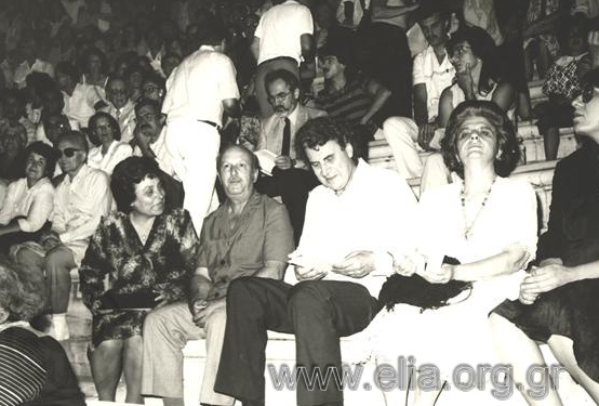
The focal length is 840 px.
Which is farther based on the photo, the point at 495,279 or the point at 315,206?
the point at 315,206

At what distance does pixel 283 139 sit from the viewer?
4.27 m

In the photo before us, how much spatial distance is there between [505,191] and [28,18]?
4.77 m

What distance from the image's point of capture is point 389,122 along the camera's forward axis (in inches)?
164

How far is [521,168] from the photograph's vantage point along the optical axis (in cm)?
348

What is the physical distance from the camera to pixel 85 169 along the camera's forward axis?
484 centimetres

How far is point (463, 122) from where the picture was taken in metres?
3.41

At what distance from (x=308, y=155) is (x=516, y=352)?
126cm

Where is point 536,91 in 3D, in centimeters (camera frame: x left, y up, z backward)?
(-110, 52, -389)

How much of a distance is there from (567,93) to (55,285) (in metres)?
2.78

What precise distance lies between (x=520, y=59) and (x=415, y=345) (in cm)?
166

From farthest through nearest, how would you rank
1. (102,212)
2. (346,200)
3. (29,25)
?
(29,25) > (102,212) > (346,200)

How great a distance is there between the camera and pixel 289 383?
346 centimetres

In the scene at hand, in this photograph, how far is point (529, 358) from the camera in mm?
3065

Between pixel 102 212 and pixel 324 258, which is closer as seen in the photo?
pixel 324 258

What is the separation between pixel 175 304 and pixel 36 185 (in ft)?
5.18

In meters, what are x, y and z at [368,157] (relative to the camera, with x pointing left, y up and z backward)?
(-0.32, 0.21, -3.91)

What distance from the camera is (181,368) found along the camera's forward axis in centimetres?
382

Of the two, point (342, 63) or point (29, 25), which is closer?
point (342, 63)

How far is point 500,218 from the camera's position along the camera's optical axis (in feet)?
10.6

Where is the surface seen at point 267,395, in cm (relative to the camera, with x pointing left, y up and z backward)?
(13, -81, -353)

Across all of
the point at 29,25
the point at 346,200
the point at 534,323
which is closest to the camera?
the point at 534,323

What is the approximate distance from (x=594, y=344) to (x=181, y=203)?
2.22 meters
